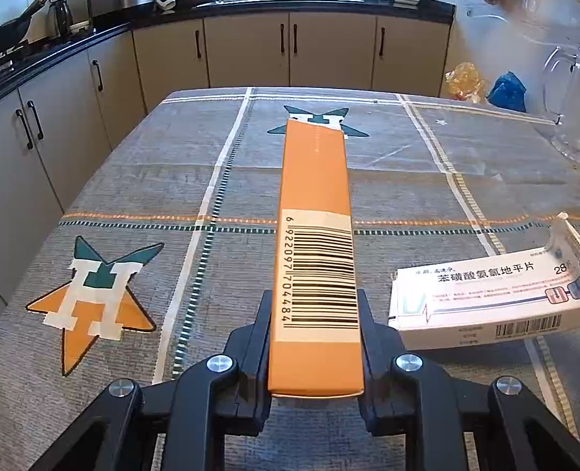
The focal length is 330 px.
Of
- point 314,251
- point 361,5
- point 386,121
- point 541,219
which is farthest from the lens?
point 361,5

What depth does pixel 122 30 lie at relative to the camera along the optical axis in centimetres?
108.5

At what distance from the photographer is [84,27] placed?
1095 millimetres

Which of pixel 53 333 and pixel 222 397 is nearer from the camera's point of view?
pixel 222 397

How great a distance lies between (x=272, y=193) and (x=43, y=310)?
7.54 inches

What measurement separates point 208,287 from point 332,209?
0.111 meters

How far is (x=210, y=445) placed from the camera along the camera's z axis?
2.21 inches

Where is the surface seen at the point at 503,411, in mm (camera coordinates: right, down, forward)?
(47, 41, 56)

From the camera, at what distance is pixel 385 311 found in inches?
6.91

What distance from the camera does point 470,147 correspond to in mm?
315

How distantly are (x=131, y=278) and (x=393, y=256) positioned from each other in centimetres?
16.9

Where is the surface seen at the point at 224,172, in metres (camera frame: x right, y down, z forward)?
(-0.058, -0.054, 0.278)

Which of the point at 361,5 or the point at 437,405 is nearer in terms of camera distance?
the point at 437,405

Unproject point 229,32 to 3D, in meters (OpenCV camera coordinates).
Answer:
(-0.271, -0.851, 1.192)

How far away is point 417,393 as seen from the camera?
0.068 metres

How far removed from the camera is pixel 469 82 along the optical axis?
2.390 feet

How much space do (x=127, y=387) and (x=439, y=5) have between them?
1.689 m

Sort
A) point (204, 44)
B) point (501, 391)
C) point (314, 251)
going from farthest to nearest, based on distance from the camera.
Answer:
1. point (204, 44)
2. point (314, 251)
3. point (501, 391)

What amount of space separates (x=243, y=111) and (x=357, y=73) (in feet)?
3.679

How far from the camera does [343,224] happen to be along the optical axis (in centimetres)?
10.3

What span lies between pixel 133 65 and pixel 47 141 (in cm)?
67.0

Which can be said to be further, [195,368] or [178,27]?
[178,27]

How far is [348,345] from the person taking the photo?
0.269 feet
